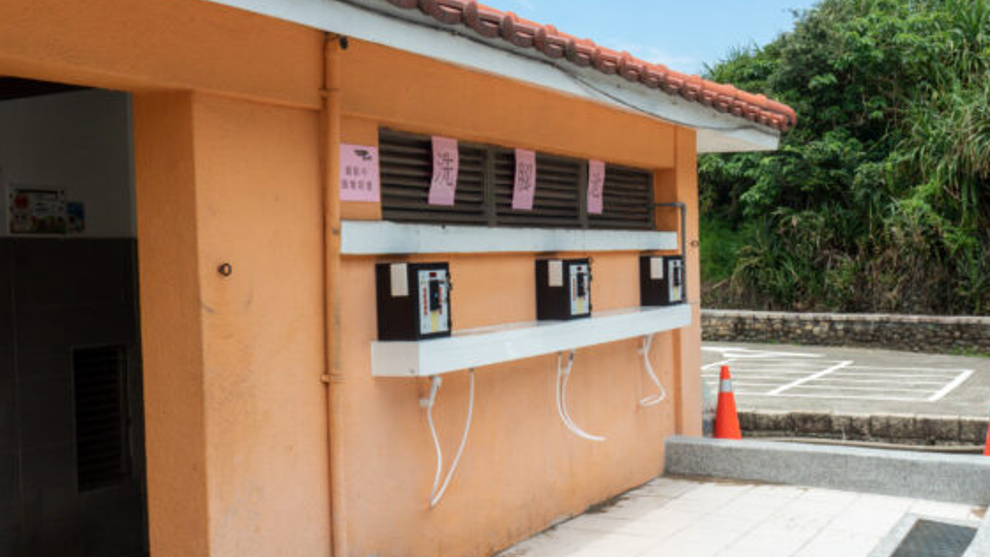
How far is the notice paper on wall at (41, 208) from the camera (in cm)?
572.3
